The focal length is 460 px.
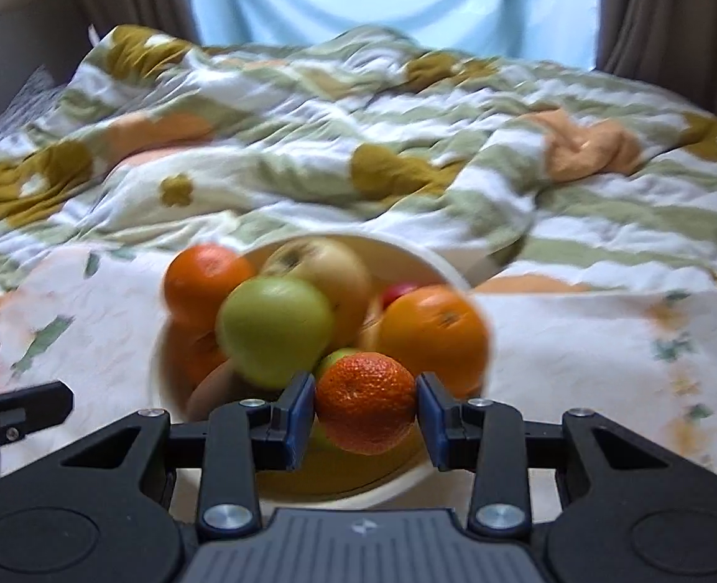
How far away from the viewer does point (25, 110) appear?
39.90 inches

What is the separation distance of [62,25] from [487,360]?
171.3cm

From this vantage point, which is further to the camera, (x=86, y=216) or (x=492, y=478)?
(x=86, y=216)

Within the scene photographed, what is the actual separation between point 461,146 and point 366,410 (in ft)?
2.326

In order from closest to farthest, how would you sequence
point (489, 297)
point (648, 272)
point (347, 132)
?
1. point (489, 297)
2. point (648, 272)
3. point (347, 132)

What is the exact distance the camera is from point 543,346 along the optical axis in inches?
11.12

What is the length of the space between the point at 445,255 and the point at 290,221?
0.857 ft

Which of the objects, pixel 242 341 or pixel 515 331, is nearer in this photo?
pixel 242 341

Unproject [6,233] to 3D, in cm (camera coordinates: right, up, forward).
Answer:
(-72.5, 11.2, 74.8)

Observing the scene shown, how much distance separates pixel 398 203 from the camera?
0.625 m

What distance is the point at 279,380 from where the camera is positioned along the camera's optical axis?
0.703 feet

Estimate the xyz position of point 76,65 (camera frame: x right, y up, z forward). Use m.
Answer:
(-0.983, 0.772, 1.254)

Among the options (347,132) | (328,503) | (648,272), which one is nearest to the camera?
(328,503)

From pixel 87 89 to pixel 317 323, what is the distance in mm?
1089

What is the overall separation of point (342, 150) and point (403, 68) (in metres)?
0.418

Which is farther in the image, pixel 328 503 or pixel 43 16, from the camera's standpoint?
pixel 43 16

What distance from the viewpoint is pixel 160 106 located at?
0.828 metres

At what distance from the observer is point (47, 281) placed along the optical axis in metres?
0.374

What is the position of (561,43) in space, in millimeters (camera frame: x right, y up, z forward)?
(620, 749, 1168)

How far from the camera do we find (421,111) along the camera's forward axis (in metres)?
0.884

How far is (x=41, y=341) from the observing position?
32.4 cm

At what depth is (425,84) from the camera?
3.162ft

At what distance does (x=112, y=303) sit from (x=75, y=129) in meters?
0.833
